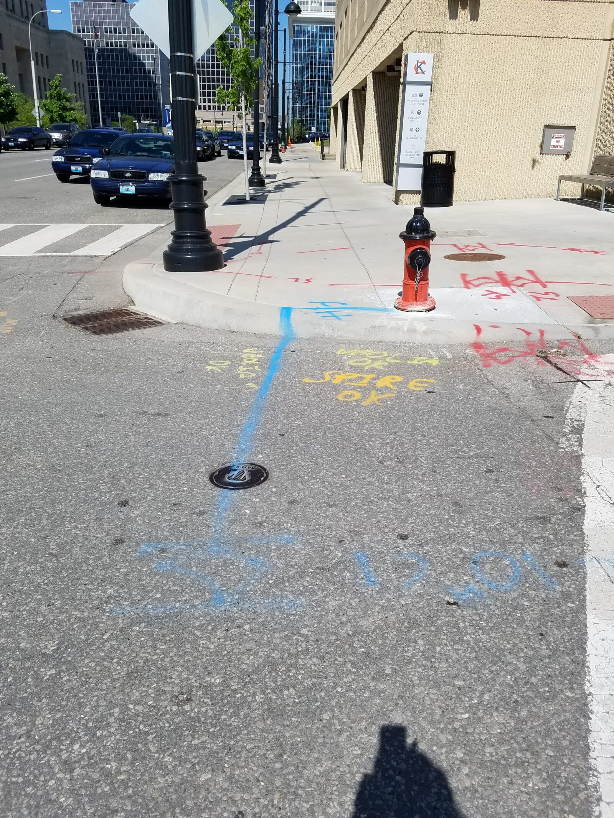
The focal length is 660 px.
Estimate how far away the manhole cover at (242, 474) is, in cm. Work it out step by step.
Endpoints: (209, 475), (268, 475)
True size ≈ 34.0 cm
Size in the image = 268 - 209 = 59 px
Distance = focal length · true size / size in the image = 660 · 34.0 / 59 = 380.3 cm
